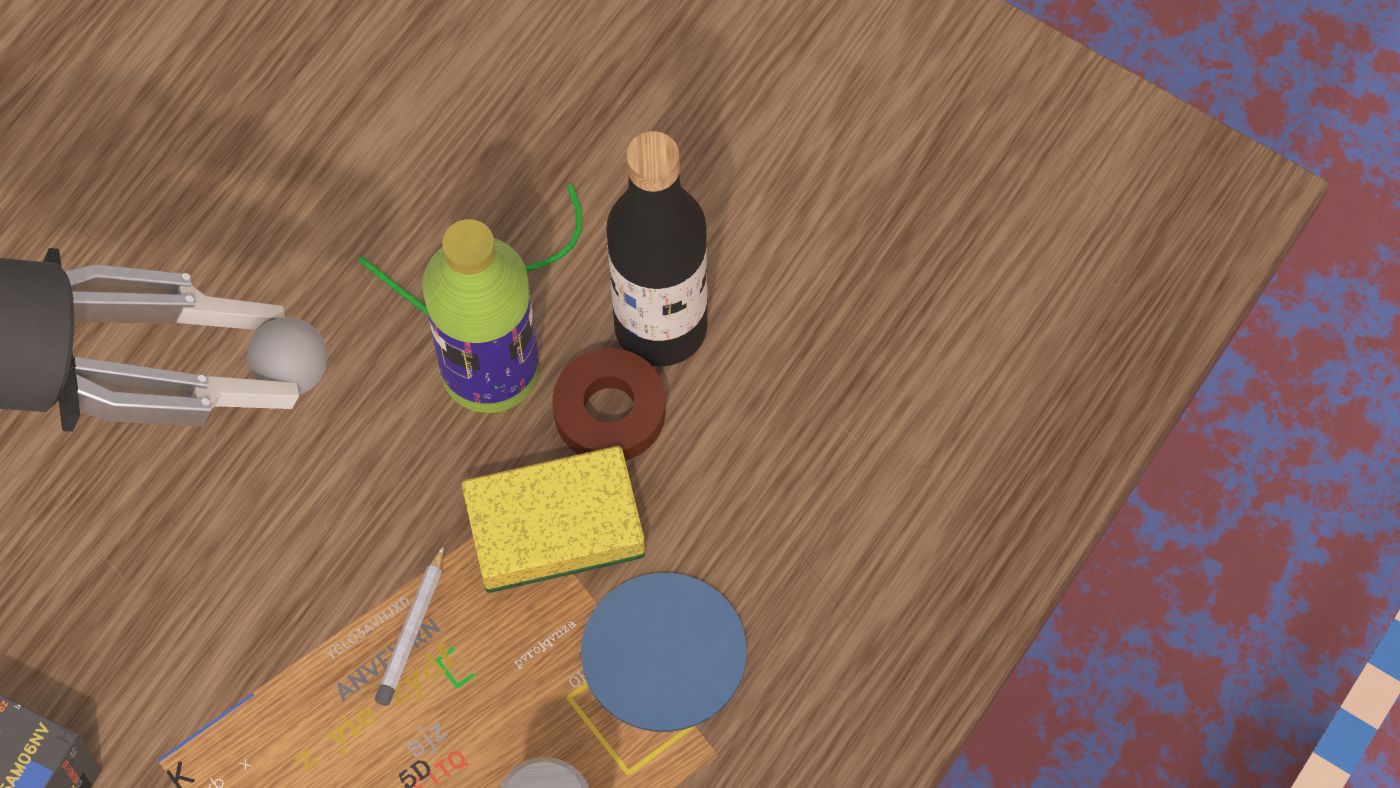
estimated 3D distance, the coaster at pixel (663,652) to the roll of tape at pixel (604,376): 18 centimeters.
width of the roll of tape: 7 centimeters.
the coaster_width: 10 centimeters.
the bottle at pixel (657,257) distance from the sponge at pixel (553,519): 18 centimeters.
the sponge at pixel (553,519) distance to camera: 186 centimeters.
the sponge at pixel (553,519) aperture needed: 7 centimeters.
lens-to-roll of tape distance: 191 centimeters.
